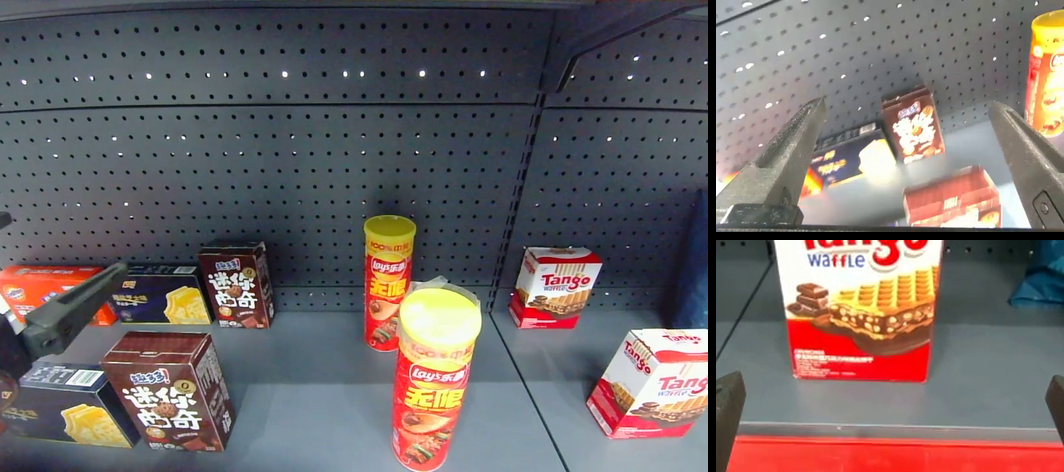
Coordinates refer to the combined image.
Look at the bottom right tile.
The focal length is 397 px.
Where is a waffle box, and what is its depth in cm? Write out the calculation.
Location: (857, 279)
Edges: (780, 281), (938, 281)
Size in pixels = 938 - 780 = 158 px
Physical size ≈ 10.6 cm
Distance from the camera = focal length · physical size / size in pixels = 397 · 10.6 / 158 = 26.6 cm
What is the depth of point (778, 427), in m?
0.266
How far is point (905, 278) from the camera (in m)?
0.265
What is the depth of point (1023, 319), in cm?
38.2
